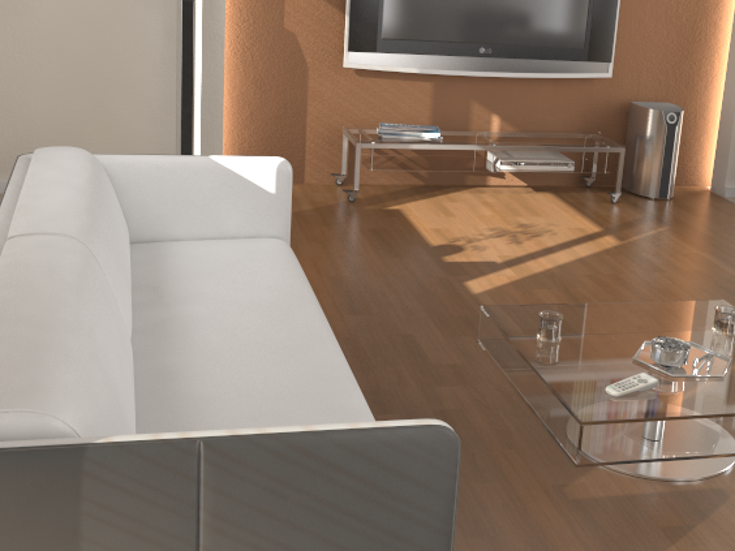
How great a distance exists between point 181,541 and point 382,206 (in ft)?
13.9

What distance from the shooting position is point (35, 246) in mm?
2817

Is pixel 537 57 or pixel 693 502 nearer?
pixel 693 502

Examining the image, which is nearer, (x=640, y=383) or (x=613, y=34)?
(x=640, y=383)

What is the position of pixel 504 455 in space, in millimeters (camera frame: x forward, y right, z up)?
(3437, 410, -535)

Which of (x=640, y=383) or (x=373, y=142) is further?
(x=373, y=142)

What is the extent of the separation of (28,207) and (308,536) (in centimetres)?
148

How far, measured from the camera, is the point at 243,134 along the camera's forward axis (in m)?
6.43

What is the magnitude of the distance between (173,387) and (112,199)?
41.7 inches

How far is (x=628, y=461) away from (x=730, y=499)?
41 cm

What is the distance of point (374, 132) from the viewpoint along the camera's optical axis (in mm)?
6373

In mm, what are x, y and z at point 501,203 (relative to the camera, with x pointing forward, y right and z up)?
(6379, 742, 398)

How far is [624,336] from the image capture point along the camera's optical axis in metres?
3.58

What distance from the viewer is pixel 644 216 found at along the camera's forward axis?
20.6ft

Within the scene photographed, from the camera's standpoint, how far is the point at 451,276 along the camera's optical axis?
16.6 ft

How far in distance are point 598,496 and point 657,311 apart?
85 cm

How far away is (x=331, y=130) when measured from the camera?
257 inches

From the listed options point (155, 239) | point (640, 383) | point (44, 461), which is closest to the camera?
point (44, 461)

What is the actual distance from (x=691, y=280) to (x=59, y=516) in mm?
3794

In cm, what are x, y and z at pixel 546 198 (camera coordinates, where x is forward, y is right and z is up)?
(656, 103, 44)

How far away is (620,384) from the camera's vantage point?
317 centimetres

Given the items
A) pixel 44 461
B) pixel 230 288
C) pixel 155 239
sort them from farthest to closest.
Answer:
1. pixel 155 239
2. pixel 230 288
3. pixel 44 461

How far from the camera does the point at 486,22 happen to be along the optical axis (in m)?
6.40
